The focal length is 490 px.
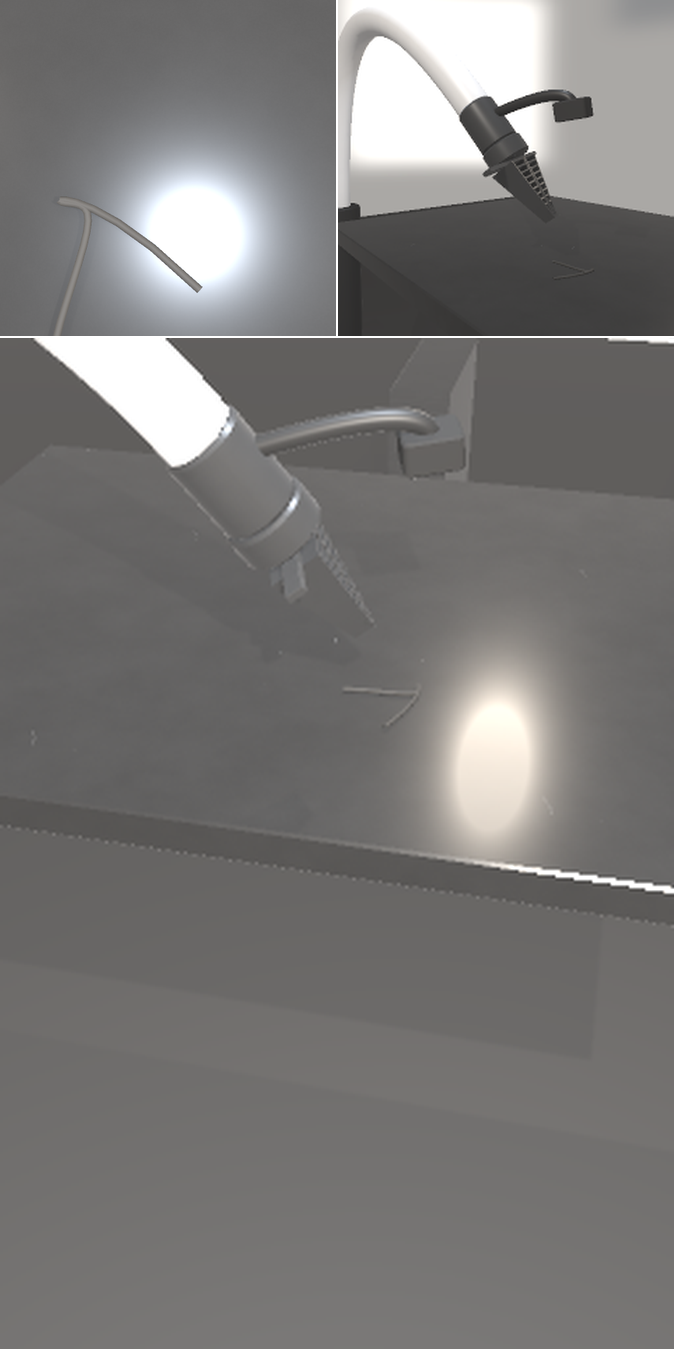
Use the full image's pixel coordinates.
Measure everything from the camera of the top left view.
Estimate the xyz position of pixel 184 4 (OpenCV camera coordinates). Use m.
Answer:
(0.007, -0.069, 0.205)

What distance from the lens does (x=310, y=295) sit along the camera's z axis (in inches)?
7.34

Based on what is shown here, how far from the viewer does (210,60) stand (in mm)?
201

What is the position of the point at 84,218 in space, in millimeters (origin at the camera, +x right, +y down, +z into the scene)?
(-34, 20, 196)

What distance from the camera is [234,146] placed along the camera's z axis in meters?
0.196

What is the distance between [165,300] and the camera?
0.191 m

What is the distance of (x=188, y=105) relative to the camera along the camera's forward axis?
0.654 feet

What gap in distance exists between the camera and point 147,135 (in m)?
0.199

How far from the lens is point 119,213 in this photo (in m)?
0.196

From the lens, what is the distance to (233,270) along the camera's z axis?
19.0 cm

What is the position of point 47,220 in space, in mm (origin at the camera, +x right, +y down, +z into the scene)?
(-50, 22, 199)

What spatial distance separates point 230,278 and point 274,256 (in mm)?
18

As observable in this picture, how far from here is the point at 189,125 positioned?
0.651ft
